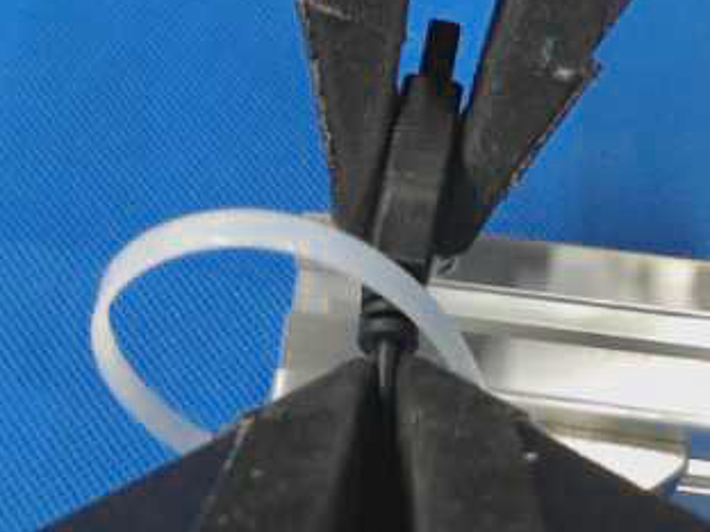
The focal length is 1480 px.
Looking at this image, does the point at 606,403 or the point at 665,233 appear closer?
the point at 606,403

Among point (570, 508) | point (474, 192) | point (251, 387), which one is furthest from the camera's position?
point (251, 387)

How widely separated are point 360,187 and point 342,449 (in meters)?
0.04

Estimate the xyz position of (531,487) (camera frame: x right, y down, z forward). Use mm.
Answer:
(13, 17, 111)

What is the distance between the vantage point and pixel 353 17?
14.3cm

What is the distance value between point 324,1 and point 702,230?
0.359 ft

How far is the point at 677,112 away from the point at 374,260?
4.65 inches

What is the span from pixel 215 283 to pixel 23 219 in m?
0.03

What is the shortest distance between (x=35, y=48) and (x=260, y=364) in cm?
7.1

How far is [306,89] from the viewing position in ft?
0.81

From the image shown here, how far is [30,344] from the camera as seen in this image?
0.22 m

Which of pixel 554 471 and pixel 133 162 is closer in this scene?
pixel 554 471

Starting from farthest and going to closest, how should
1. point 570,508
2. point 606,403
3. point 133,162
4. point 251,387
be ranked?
point 133,162, point 251,387, point 606,403, point 570,508

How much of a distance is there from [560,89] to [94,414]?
0.10m

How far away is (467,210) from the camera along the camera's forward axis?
0.16 metres

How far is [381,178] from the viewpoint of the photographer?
15.6 centimetres

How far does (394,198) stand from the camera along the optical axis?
0.497ft

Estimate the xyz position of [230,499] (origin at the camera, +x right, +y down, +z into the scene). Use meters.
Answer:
(-0.009, 0.018, 0.112)

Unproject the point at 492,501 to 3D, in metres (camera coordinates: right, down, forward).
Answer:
(0.010, 0.017, 0.109)

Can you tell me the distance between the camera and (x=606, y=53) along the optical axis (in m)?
0.25

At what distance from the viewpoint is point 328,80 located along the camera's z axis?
149 mm

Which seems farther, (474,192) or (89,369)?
(89,369)

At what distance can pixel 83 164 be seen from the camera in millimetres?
237
